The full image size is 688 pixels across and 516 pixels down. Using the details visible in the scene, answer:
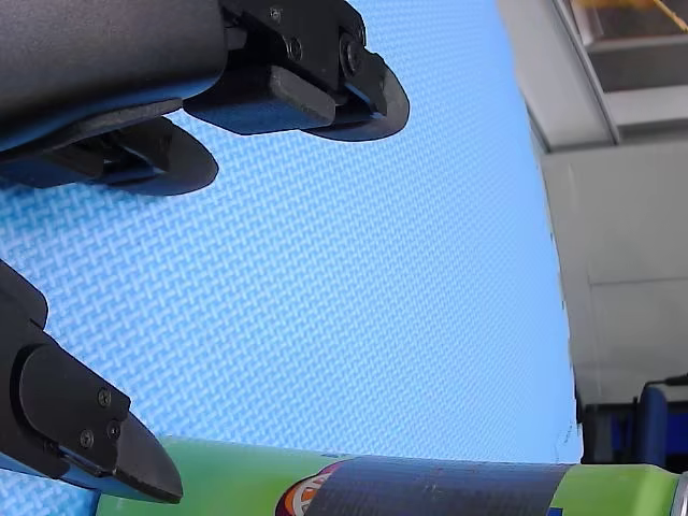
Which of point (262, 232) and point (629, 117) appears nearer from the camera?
point (262, 232)

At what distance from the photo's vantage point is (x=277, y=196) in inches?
9.74

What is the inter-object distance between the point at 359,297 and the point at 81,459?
197 millimetres

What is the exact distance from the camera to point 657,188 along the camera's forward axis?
219.3 cm

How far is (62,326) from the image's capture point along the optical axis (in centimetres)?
17.2

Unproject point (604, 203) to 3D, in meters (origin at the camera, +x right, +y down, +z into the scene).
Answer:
(1.101, -0.319, 2.326)

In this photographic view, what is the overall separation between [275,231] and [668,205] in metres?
2.36

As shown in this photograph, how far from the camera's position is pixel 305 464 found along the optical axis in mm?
154

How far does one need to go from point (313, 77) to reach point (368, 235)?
0.620ft

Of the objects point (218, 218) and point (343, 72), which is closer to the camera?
point (343, 72)

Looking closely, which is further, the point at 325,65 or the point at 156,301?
the point at 156,301

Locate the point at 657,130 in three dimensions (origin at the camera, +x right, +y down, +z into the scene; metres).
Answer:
(1.326, -0.594, 2.246)

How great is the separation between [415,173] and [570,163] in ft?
7.42

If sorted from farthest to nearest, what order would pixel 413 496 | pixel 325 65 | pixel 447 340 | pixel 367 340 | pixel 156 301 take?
pixel 447 340
pixel 367 340
pixel 156 301
pixel 413 496
pixel 325 65

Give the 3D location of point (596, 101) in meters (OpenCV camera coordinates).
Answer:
(1.063, -0.674, 2.246)

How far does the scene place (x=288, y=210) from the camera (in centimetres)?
25.1

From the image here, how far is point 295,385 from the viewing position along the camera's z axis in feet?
0.81

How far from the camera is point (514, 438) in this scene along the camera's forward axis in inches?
16.80

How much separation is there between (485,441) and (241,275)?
218mm

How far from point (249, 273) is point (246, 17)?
0.14 metres

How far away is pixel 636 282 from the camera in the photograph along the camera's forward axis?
232.2 cm

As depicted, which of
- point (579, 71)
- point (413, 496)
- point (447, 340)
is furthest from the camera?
point (579, 71)

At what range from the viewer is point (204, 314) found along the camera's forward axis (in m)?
0.21
